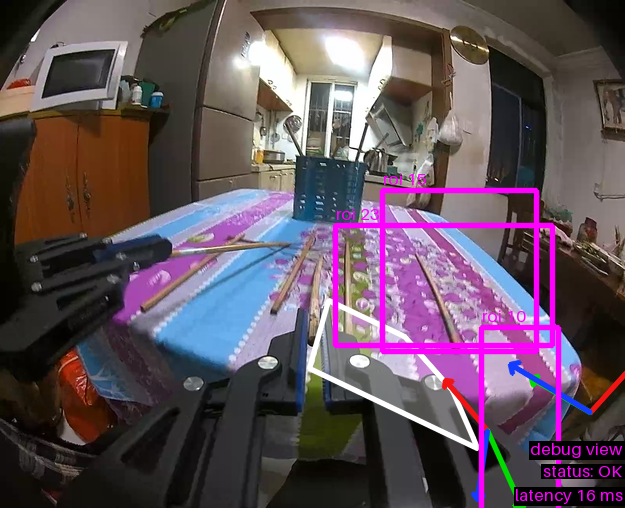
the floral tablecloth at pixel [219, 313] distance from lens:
8.2 inches
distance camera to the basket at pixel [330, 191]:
19.0 inches
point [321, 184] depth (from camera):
18.9 inches
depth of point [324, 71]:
109.4 inches
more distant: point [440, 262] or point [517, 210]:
point [517, 210]
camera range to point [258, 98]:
94.3 inches
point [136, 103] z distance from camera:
24.5 inches
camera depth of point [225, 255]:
12.8 inches
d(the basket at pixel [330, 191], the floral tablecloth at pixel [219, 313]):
14.0 inches
